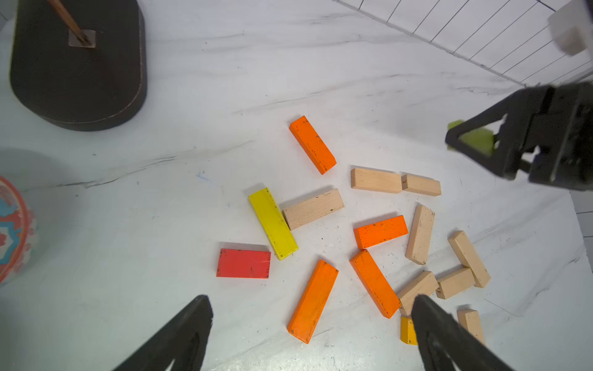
[request] I need to point straight at the orange bar near (311, 304). How much left/right, how much up/down?
[A] right 0.3in and up 6.2in
[B] right 0.3in and down 6.2in
[reply] [B]
[request] Q: in the gripper frame, how should the end effector translate to align with the orange block near (303, 132)?
[reply] left 0.0in and up 0.5in
[request] How far in front of the tool tip does the orange bar near (311, 304) sit along the tool axis, ignoring sideways offset?
[A] 4.3in
[B] 7.9in
[reply] [A]
[request] What is the depth gap between the gripper fingertips and the red block near (239, 263), along the approach direction only?
[A] 4.8in
[B] 3.4in
[C] 2.3in
[reply] [A]
